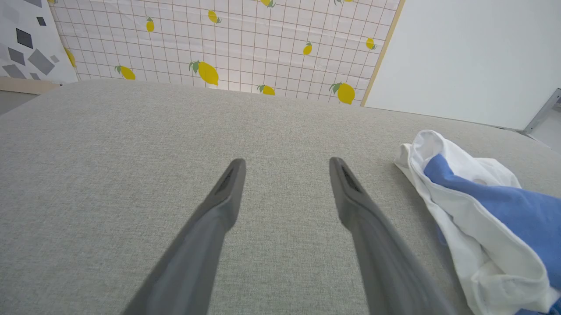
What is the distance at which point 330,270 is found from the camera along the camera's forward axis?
6.69 inches

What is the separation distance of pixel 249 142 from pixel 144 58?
830 millimetres

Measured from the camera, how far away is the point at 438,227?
0.210m

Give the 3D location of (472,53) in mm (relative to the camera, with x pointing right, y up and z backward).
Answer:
(921, 456, -974)

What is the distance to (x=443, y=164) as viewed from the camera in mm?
215

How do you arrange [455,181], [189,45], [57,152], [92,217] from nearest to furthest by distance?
[92,217] → [455,181] → [57,152] → [189,45]

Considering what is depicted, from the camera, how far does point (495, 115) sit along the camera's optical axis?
46.24 inches

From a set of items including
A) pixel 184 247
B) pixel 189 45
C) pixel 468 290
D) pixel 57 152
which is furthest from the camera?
pixel 189 45

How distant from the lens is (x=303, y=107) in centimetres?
39.6

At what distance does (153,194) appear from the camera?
0.201 m

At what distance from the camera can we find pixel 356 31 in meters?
0.781

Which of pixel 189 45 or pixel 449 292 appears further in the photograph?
pixel 189 45

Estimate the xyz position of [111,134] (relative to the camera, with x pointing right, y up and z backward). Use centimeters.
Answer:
(-20.7, 1.8, -26.0)

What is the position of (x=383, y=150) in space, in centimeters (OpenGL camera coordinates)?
(14.8, -0.2, -30.2)

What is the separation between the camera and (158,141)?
0.259 meters

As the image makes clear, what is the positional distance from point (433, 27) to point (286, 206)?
1.142m

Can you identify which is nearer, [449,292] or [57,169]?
[449,292]

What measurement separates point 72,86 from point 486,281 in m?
0.614

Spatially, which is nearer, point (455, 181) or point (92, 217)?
point (92, 217)

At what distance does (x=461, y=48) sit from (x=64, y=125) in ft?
4.598

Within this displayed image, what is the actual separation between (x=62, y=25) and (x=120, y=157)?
3.139ft

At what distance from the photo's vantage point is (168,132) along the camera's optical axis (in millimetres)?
275

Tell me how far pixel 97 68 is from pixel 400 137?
1132 mm
